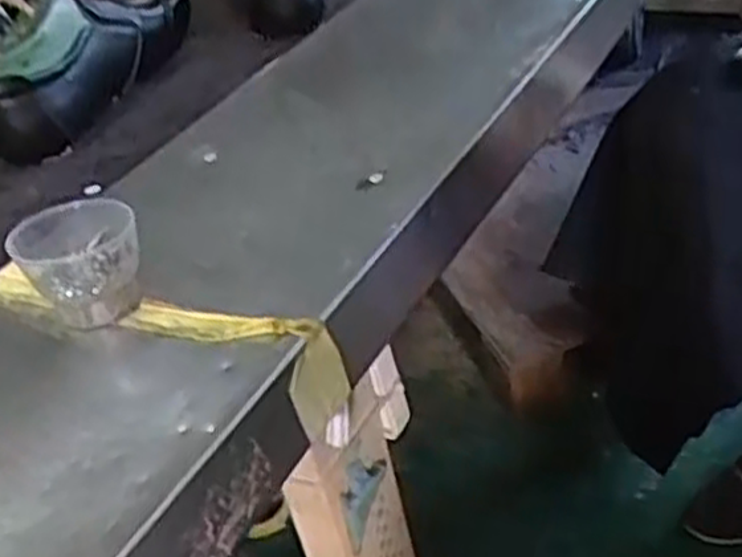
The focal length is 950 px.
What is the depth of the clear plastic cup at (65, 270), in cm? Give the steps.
Edges: (5, 249), (139, 249)
Physical size ≈ 7.3 cm
Apparent size = 139 − 5 = 134 px
Distance from the camera = focal length × physical size / apparent size = 950 × 7.3 / 134 = 51.8 cm
